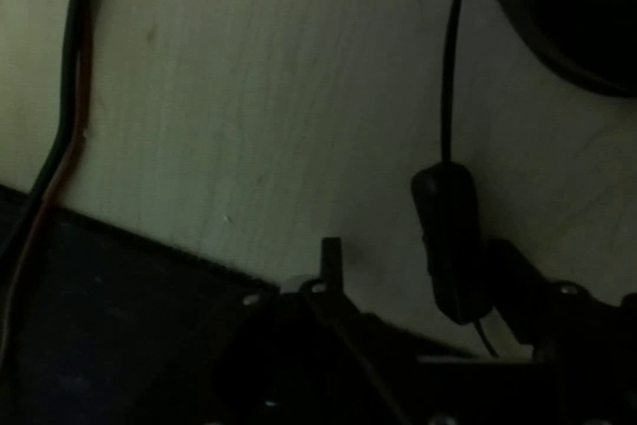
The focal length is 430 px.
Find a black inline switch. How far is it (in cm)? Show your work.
Pixel: (443, 189)
Endpoints: (437, 163), (471, 322)
Span in pixels = sqrt((471 - 437)**2 + (322 - 163)**2) = 163 px
Actual span ~ 6.0 cm
Distance = focal length * actual span / span in pixels = 430 * 6.0 / 163 = 15.8 cm
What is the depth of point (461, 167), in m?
0.151
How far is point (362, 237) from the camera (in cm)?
16.7
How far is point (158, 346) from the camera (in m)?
0.190
